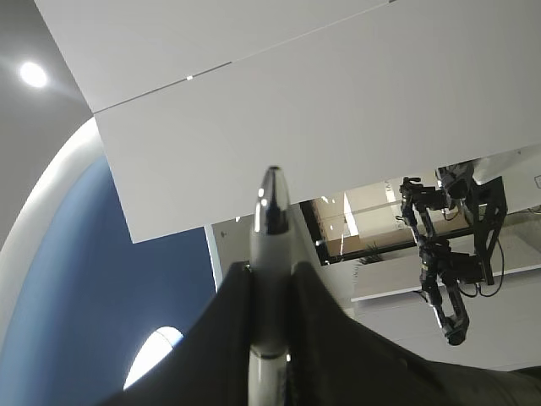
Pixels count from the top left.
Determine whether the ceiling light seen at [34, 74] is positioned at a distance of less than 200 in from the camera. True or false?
true
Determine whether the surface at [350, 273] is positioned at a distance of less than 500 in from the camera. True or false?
true
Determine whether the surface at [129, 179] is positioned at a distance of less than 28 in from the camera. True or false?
false
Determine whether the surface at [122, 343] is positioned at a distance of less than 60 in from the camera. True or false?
false
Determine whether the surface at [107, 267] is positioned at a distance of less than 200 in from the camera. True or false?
true
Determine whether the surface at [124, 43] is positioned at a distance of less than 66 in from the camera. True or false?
true
